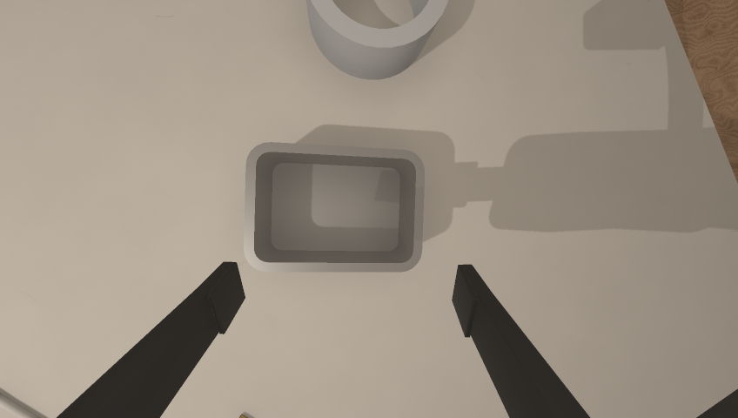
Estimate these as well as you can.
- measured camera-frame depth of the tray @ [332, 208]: 8.9in
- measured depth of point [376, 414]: 9.3in
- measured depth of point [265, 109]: 8.7in
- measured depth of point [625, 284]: 10.4in
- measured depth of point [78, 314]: 8.2in
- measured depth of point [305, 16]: 8.8in
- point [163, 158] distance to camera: 8.4in
